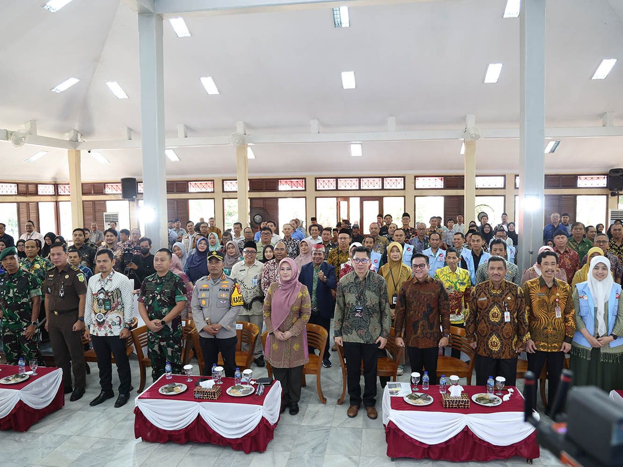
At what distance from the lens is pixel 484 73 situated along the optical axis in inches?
363

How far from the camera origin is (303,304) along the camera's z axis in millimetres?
4240

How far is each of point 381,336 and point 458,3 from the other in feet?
20.8

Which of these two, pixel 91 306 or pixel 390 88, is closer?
pixel 91 306

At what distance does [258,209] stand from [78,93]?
248 inches

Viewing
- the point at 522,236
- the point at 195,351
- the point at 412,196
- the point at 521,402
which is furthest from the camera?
the point at 412,196

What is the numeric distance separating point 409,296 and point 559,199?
12.4m

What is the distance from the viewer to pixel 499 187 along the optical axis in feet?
46.5

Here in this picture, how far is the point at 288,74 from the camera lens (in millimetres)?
9640

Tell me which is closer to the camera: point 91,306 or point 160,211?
point 91,306

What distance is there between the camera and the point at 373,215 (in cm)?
1490

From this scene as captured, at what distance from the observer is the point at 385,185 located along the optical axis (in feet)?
48.0

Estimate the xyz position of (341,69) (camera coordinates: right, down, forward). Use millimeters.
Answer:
(660, -3560, 9336)

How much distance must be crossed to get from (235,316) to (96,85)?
900 cm

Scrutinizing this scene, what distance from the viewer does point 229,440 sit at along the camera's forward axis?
3653 millimetres

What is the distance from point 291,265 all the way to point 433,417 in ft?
5.86

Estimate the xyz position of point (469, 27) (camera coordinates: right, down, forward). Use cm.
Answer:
(297, -387, 804)

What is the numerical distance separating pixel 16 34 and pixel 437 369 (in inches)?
330

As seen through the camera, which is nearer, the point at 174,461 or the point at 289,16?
the point at 174,461

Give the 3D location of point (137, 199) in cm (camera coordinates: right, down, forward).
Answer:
(-641, -124, 1593)

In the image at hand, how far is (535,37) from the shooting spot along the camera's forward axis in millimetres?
5884

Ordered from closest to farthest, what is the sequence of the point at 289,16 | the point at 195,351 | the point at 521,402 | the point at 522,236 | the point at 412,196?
the point at 521,402
the point at 195,351
the point at 522,236
the point at 289,16
the point at 412,196

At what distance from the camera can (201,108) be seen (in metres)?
11.1
